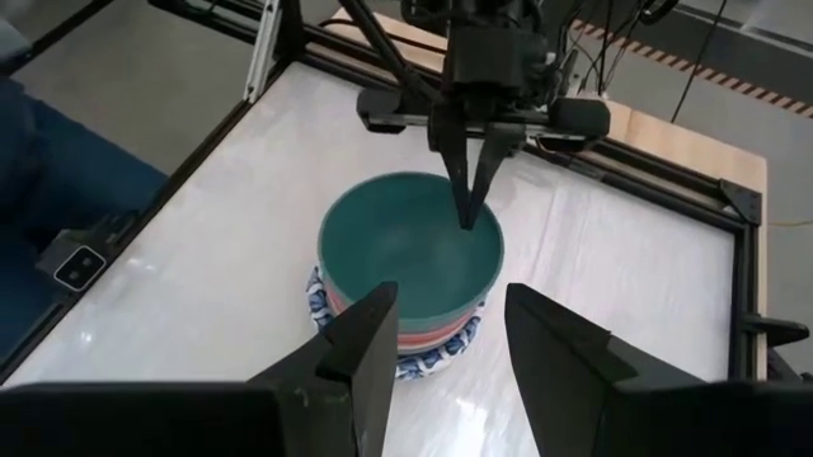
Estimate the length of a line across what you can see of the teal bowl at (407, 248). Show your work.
Physical size ≈ 15.4 cm
Edge pixels: (329, 210), (481, 302)
Size in pixels = sqrt((481 - 329)^2 + (302 - 210)^2) = 178 px
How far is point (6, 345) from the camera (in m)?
0.439
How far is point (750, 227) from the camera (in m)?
0.667
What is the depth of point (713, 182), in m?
0.701
